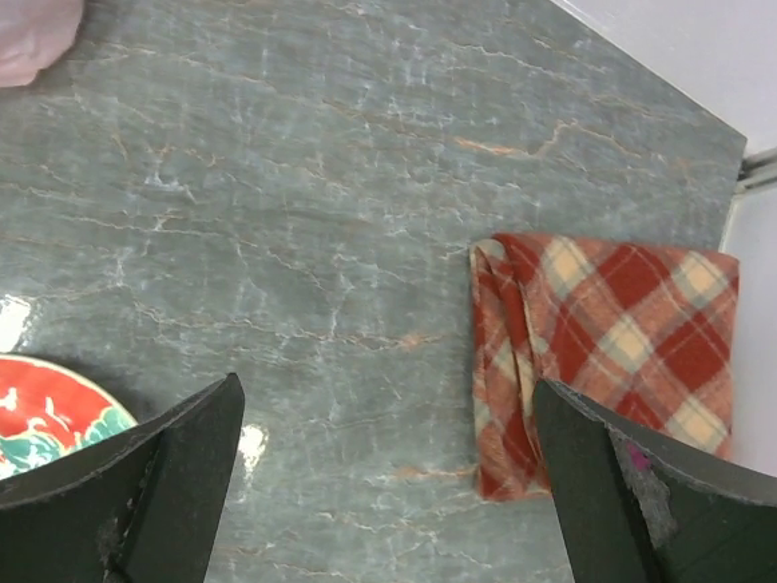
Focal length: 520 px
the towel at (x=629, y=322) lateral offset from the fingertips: 20.4 centimeters right.
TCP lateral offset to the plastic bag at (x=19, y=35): 20.8 centimeters left.
